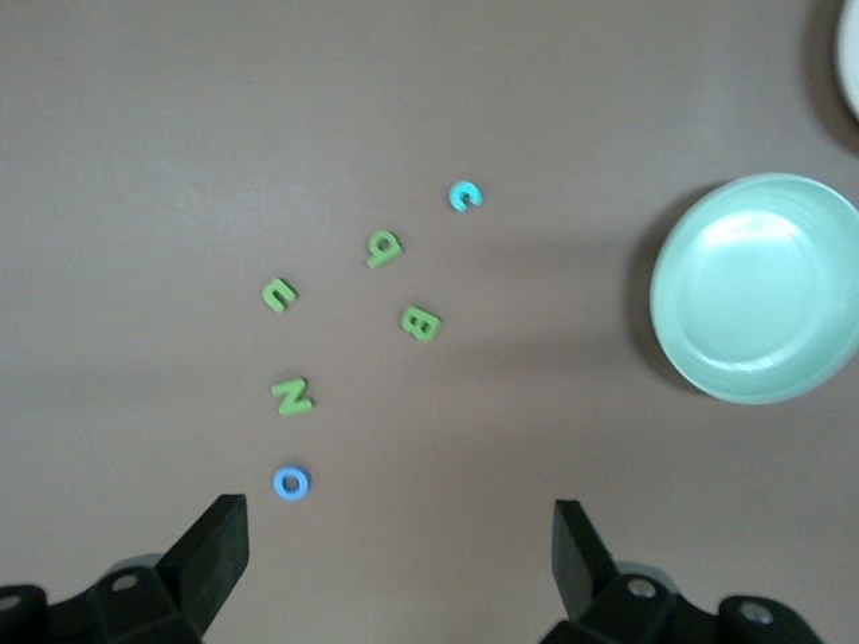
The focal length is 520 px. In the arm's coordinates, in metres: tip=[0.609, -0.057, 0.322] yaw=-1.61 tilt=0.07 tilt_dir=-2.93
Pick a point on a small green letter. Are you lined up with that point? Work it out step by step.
Small green letter: at (419, 322)
Where the gripper would land: (416, 340)
Gap right in the image ≈ 0.003 m
Gap up in the image ≈ 0.018 m
Image right, in the arm's axes = (cos(yaw), sin(yaw)) = (cos(-1.61), sin(-1.61)) = (-0.039, -0.999)
Image up, in the arm's axes = (-sin(yaw), cos(yaw)) = (0.999, -0.039)
Move = gap right × image right + gap up × image up = 0.003 × (-0.039, -0.999) + 0.018 × (0.999, -0.039) = (0.018, -0.004) m
Target = tip + move = (0.609, -0.057) + (0.018, -0.004) = (0.627, -0.061) m
Distance to move = √(0.018² + (-0.004)²) = 0.018 m
Lined up (within 0.02 m)? 0.018 < 0.02, so yes
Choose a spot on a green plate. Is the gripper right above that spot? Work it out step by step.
Green plate: at (756, 285)
Where the gripper would land: (416, 340)
Gap right in the image ≈ 0.308 m
Gap up in the image ≈ 0.046 m
Image right, in the arm's axes = (cos(yaw), sin(yaw)) = (cos(-1.61), sin(-1.61)) = (-0.039, -0.999)
Image up, in the arm's axes = (-sin(yaw), cos(yaw)) = (0.999, -0.039)
Move = gap right × image right + gap up × image up = 0.308 × (-0.039, -0.999) + 0.046 × (0.999, -0.039) = (0.034, -0.309) m
Target = tip + move = (0.609, -0.057) + (0.034, -0.309) = (0.643, -0.366) m
Distance to move = √(0.034² + (-0.309)²) = 0.311 m
Lined up (within 0.02 m)? 0.311 ≥ 0.02, so no
